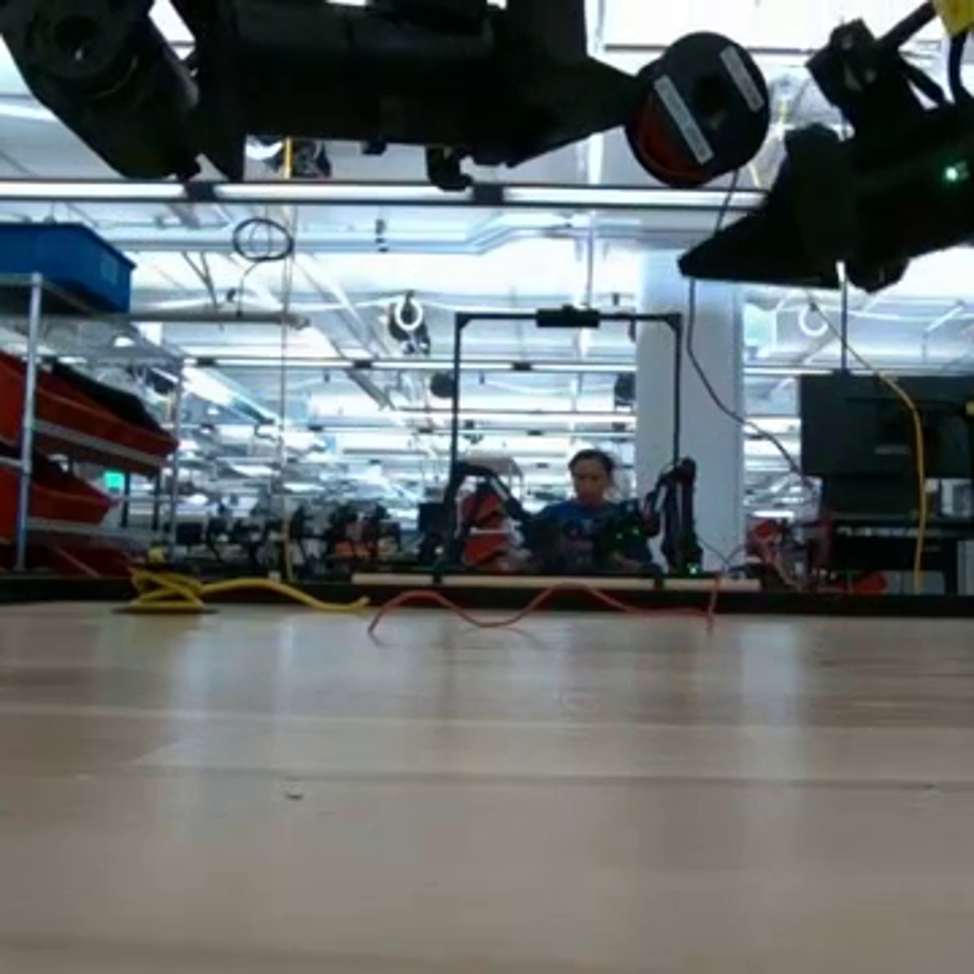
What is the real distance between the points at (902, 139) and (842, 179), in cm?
7.3
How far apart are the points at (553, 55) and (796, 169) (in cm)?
10.9
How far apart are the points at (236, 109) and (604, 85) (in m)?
0.174
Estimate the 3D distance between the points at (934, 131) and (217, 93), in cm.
31.5
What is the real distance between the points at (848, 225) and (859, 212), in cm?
0.8
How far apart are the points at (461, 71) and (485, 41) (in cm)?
1.9
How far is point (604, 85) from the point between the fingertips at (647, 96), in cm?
3.3
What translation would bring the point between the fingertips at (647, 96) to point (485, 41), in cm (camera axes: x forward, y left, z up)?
-6.0, 7.9, -0.2
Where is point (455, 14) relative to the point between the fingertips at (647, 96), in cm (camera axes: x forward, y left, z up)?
-6.0, 9.2, 1.0
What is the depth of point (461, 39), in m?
0.391
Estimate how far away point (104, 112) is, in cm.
35.9
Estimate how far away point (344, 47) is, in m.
0.372
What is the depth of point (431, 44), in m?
0.385
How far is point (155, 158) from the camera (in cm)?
39.6
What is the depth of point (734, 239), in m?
0.446
